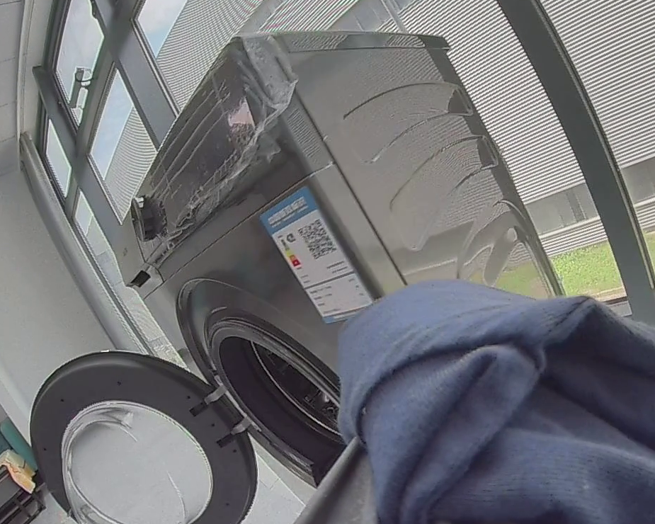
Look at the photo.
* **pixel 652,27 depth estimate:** 0.48 meters
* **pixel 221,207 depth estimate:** 0.33 meters
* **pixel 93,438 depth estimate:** 0.61 meters
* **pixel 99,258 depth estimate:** 3.33 meters
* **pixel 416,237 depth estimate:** 0.31 meters
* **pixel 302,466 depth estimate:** 0.65 meters
